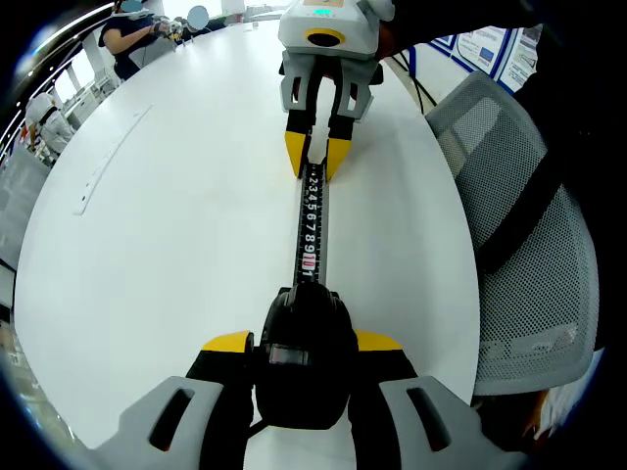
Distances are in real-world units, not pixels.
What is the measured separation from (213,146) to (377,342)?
28.2cm

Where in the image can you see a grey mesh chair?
(534, 246)

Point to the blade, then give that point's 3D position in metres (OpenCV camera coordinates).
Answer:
(311, 220), at (0.002, -0.017, 0.192)

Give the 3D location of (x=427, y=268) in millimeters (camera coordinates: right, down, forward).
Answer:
(120, 31, 185)

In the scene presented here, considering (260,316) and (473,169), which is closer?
(260,316)

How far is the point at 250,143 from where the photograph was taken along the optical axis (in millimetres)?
240

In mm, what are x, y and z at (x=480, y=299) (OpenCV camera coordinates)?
(214, 76, 185)

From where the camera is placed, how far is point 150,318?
15.1 cm

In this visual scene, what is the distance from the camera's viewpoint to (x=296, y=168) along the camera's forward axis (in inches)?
8.04

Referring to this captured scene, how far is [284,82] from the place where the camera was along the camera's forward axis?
6.12 inches

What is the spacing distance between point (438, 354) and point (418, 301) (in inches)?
2.51

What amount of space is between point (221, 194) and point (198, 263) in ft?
0.260

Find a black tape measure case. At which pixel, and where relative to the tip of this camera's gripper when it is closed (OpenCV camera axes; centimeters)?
[306, 338], offset (-0.5, -1.6, -3.5)

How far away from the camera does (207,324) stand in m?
0.156

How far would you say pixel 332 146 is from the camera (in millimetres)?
183

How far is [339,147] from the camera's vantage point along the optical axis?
18.2 centimetres

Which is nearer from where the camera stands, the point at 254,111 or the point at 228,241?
the point at 228,241

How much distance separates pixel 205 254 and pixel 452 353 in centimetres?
27.1

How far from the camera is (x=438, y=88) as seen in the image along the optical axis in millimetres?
1493

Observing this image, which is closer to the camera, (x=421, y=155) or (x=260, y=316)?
(x=260, y=316)
